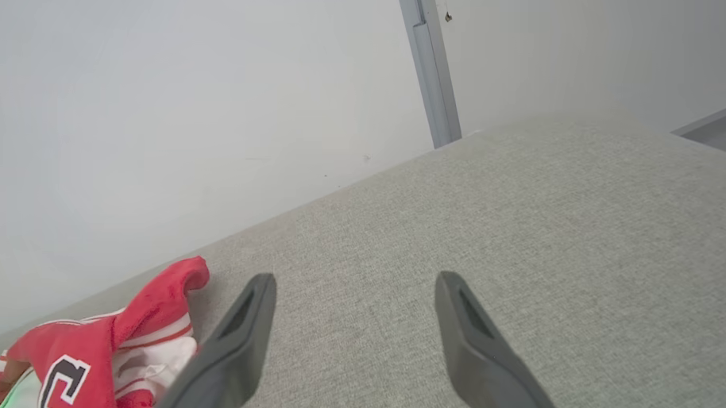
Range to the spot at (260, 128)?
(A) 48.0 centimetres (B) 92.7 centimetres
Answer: (A)
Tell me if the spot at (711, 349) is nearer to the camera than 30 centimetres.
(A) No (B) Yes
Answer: (B)
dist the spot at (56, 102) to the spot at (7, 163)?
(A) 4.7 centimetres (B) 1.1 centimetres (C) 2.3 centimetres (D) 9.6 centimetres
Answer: (D)
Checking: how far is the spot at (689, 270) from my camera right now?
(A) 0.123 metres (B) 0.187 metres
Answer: (B)
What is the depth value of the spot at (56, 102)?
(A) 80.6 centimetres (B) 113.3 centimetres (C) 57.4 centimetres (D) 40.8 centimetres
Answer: (D)
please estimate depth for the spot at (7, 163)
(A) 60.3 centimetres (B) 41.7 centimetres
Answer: (B)
